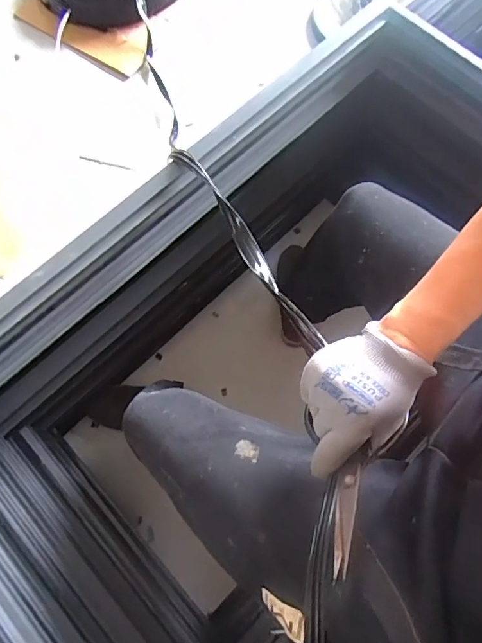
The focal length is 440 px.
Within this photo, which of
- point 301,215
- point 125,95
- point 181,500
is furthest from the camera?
point 125,95

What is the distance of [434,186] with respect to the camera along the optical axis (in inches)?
38.89

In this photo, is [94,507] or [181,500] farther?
[94,507]

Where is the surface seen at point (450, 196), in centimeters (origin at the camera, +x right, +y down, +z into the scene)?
(47.1, -28.1, 99.7)

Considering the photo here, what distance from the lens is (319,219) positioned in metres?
1.218

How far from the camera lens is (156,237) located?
2.141ft

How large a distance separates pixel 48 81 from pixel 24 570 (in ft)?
4.577

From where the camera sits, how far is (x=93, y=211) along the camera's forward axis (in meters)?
1.151

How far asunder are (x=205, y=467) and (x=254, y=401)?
0.639m

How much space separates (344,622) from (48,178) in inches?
47.41

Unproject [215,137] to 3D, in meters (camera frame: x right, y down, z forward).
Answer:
(-0.036, -0.257, 0.618)

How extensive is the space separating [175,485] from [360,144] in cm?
76.5

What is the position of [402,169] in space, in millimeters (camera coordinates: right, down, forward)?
(352, -331, 969)

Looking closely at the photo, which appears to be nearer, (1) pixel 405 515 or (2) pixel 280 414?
(1) pixel 405 515

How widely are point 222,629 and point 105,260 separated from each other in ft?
2.144

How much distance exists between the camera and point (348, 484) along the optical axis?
349 mm

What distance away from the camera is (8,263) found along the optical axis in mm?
1050

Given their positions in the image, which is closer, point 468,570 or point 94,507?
point 468,570

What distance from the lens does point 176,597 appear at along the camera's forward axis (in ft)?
2.563

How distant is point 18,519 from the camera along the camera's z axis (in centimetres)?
65.2

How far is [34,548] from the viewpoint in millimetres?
637

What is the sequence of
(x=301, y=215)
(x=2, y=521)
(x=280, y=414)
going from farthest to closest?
(x=301, y=215) > (x=280, y=414) > (x=2, y=521)

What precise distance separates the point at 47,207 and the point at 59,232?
9.7 cm
